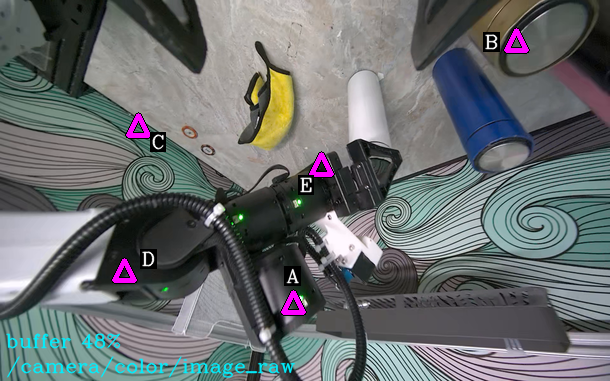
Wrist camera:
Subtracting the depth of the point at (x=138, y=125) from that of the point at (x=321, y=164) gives -16.0in.
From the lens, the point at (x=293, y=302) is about 7.1in away.
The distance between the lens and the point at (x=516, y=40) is 7.2in.
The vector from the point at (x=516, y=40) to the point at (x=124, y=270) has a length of 14.4in.
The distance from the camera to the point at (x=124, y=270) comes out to 6.3in.
